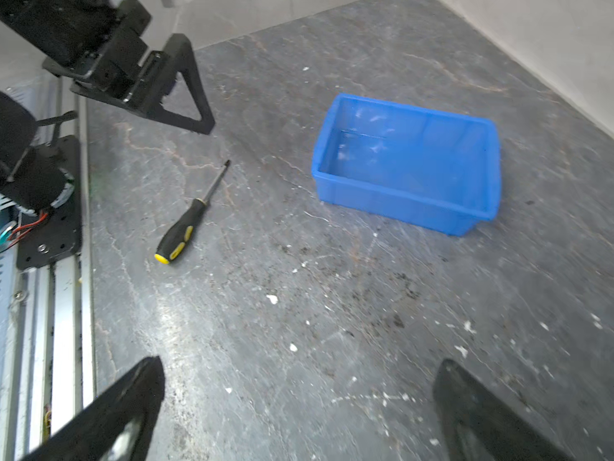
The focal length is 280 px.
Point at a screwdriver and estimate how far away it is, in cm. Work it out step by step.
Position in the image: (178, 235)
Endpoints: (160, 261), (229, 160)
Apparent size = sqrt((229 - 160)**2 + (261 - 160)**2) = 122 px
True size ~ 15.8 cm
Distance from the camera = focal length * true size / apparent size = 280 * 15.8 / 122 = 36.3 cm
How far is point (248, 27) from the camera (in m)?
0.643
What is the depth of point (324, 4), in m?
0.668
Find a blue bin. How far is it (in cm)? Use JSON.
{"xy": [406, 163], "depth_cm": 38.7}
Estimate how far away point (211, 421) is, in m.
0.263
